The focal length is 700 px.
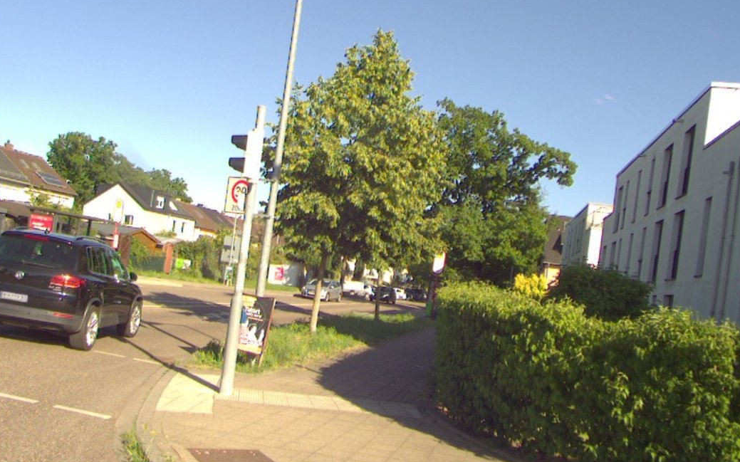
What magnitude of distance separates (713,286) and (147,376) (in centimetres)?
1733

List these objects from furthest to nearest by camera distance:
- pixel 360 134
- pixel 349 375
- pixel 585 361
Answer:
1. pixel 360 134
2. pixel 349 375
3. pixel 585 361

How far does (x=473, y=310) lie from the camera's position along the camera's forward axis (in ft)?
25.6

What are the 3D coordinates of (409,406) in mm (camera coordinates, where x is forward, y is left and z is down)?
(9244, -499, 2220)

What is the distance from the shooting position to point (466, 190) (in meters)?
52.6

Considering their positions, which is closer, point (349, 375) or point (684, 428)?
point (684, 428)

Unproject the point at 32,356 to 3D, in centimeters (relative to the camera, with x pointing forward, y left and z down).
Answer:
(898, 453, 161)

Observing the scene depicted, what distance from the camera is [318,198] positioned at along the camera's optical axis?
1624 cm

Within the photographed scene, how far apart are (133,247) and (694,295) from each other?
28.7 metres

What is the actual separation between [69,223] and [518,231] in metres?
30.5

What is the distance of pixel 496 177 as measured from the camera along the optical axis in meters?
52.8

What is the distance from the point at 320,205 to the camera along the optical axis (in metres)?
16.0

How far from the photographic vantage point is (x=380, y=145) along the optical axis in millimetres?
15857

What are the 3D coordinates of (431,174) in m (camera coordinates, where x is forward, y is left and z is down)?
(17.31, -1.45, -1.29)

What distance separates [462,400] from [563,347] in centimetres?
154

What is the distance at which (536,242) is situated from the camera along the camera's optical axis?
49415 mm

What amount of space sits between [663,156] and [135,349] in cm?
2498

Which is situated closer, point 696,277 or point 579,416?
point 579,416

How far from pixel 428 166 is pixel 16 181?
47.8 metres

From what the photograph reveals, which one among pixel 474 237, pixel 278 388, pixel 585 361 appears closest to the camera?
pixel 585 361

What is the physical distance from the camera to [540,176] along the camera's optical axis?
173 feet

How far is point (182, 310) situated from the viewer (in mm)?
21791
